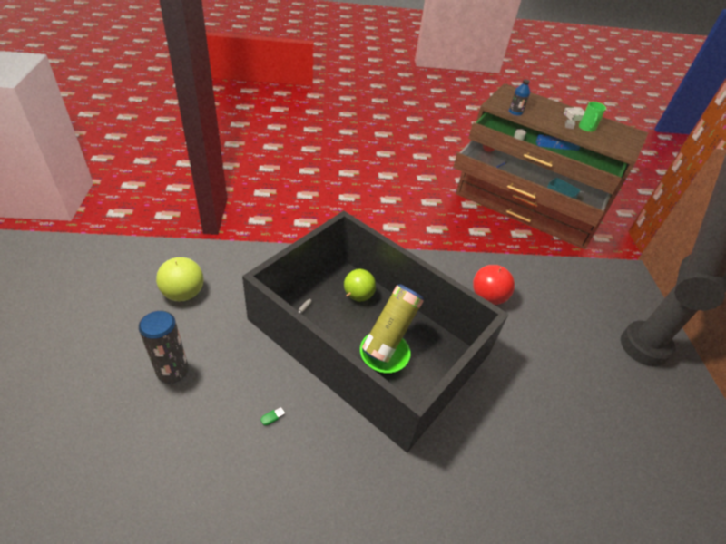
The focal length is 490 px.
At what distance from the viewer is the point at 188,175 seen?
2.586 metres

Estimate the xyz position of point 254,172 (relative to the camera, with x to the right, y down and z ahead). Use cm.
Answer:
(-58.6, -53.7, 265.7)

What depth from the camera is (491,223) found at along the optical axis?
254.6 cm

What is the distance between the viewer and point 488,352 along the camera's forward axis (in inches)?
35.35

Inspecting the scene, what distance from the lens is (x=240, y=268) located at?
101.5cm

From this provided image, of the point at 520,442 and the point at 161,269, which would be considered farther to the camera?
the point at 161,269

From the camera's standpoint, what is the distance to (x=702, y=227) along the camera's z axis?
76.7 cm

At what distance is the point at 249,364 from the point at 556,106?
214.5cm

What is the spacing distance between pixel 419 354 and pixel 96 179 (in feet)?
7.341

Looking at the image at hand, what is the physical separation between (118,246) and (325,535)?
711mm

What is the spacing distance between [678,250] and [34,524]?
1231 mm

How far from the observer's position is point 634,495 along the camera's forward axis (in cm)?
76.3

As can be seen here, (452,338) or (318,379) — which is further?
(452,338)

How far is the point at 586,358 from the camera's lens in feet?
3.079

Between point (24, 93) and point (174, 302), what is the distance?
4.957ft

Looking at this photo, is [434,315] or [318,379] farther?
[434,315]

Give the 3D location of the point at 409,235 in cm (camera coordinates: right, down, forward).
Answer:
(23.0, -18.1, 242.1)

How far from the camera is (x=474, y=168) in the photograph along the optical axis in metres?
2.235

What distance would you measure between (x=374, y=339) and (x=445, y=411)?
170 millimetres

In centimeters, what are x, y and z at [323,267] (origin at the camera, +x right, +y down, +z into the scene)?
(-8.2, -1.0, 102.3)

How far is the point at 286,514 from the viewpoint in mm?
696
